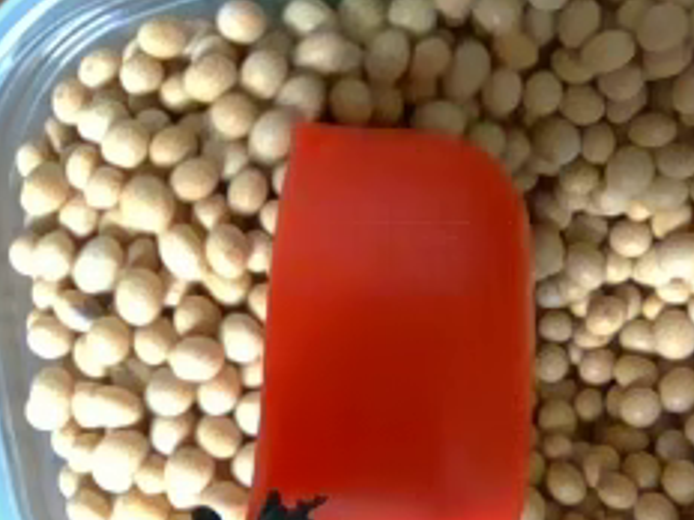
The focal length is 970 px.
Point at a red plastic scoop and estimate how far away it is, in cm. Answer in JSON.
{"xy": [393, 434], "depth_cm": 10.9}
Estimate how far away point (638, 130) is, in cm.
13.1
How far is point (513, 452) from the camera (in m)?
0.11
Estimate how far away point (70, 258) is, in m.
0.15
